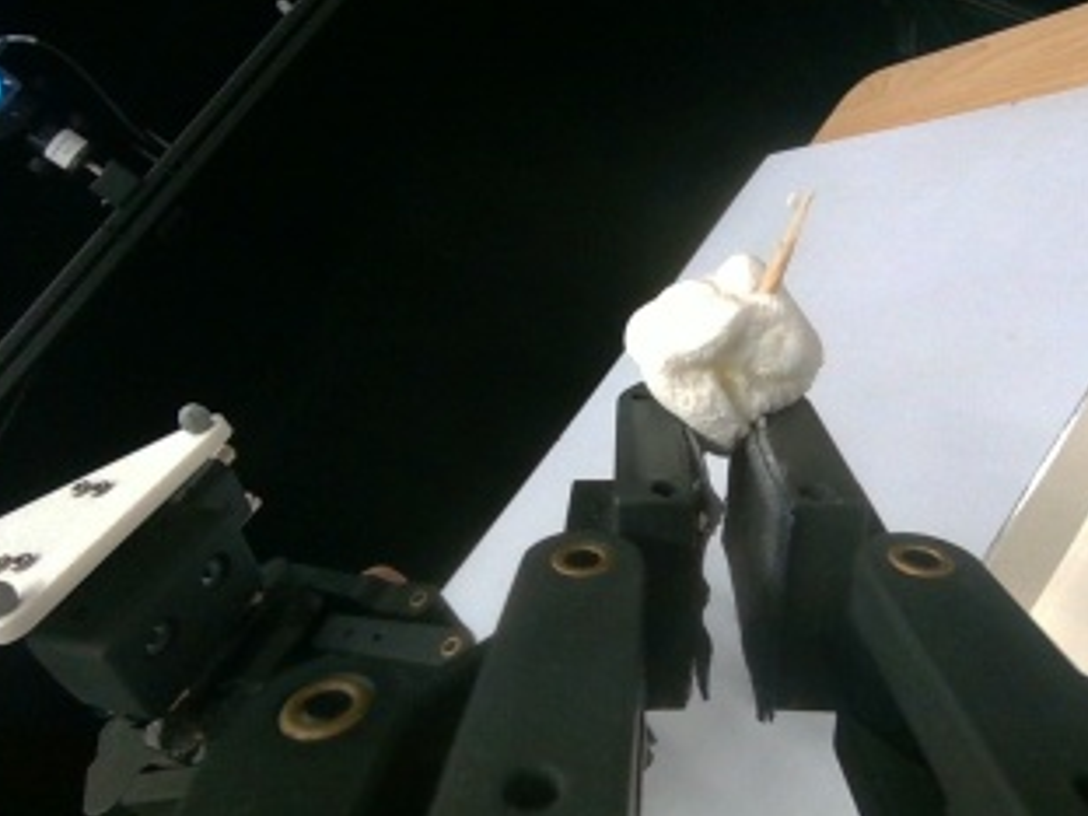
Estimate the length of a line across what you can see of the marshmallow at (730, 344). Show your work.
Physical size ≈ 2.1 cm
Endpoints: (660, 398), (788, 301)
Size in the image = √((788 - 660)² + (398 - 301)²) = 161 px
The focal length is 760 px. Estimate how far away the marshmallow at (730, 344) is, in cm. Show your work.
Distance = focal length × physical size / size in the image = 760 × 2.1 / 161 = 9.9 cm
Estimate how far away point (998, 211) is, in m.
0.322
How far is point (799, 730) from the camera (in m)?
0.239
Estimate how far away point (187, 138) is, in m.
0.915
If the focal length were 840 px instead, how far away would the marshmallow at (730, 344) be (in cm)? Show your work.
Distance = focal length × physical size / size in the image = 840 × 2.1 / 161 = 11.0 cm
